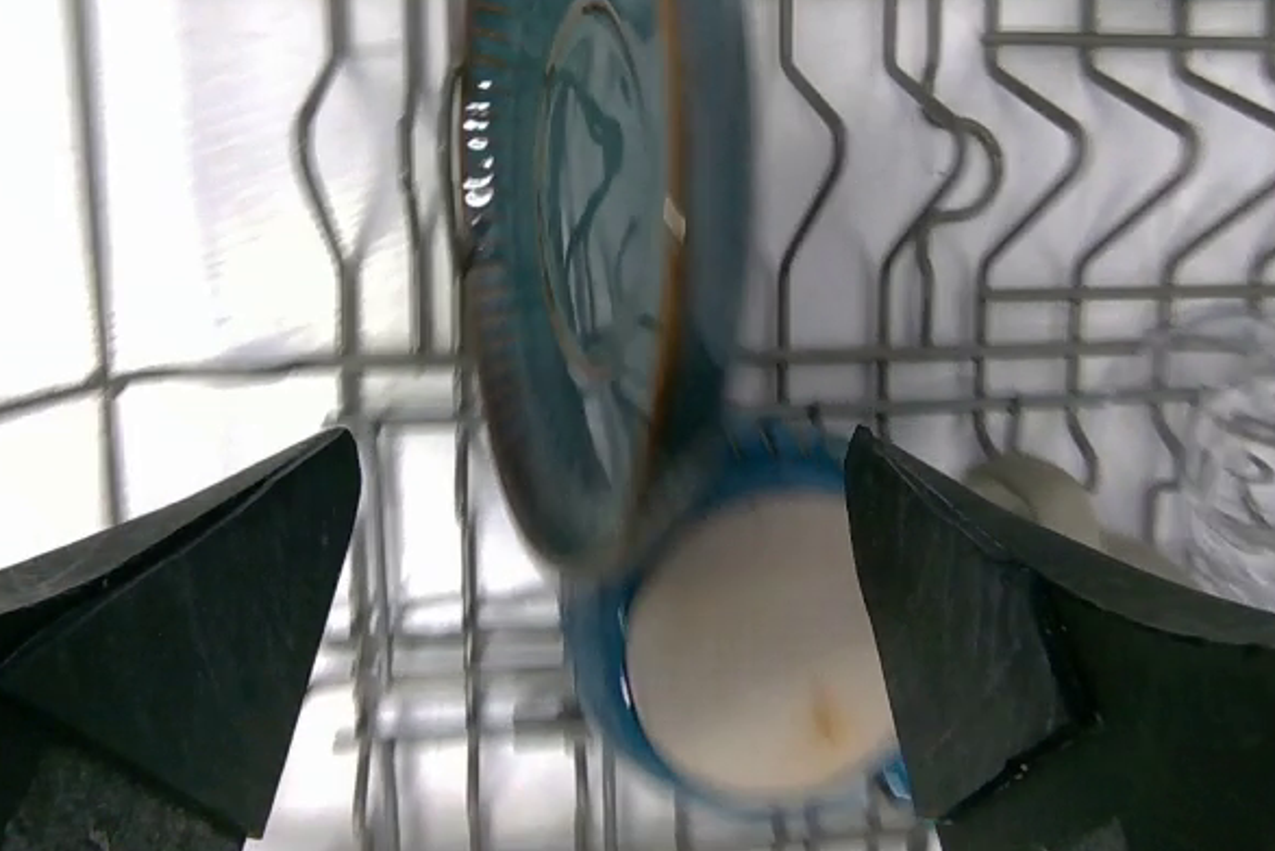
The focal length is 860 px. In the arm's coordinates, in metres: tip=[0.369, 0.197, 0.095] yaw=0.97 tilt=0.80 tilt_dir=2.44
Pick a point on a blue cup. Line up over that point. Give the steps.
Blue cup: pixel (764, 660)
Spot straight below the gripper: (596, 456)
Offset right in the picture ≈ 0.033 m
Offset up in the picture ≈ -0.043 m
Picture right, in the arm's axes = (cos(yaw), sin(yaw)) = (cos(0.97), sin(0.97)) = (0.565, 0.825)
Picture up, in the arm's axes = (-sin(yaw), cos(yaw)) = (-0.825, 0.565)
Move = offset right × picture right + offset up × picture up = 0.033 × (0.565, 0.825) + (-0.043) × (-0.825, 0.565) = (0.054, 0.003) m
Target = tip + move = (0.369, 0.197) + (0.054, 0.003) = (0.423, 0.200) m
Distance to move = √(0.054² + 0.003²) = 0.054 m
Lined up to begin with (within 0.02 m)? 0.054 ≥ 0.02, so no
